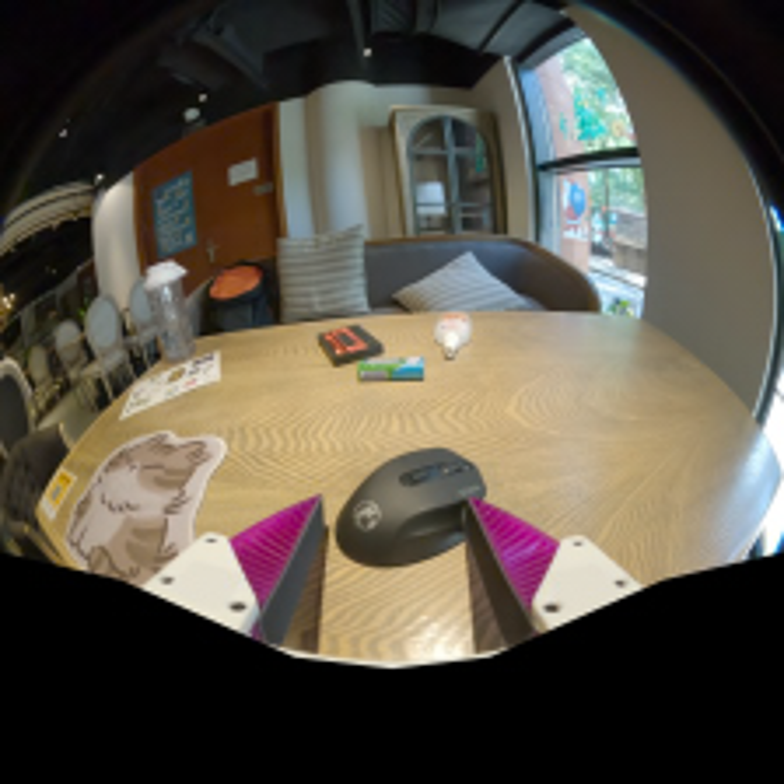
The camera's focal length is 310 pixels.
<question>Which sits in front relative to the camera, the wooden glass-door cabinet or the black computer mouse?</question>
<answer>black computer mouse</answer>
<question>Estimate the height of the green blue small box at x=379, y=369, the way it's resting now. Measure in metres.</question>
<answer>0.022</answer>
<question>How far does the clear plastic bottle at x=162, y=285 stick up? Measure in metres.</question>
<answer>0.204</answer>
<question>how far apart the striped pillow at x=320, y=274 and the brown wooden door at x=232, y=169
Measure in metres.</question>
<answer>2.227</answer>
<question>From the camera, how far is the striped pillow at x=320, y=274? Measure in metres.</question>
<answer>1.334</answer>
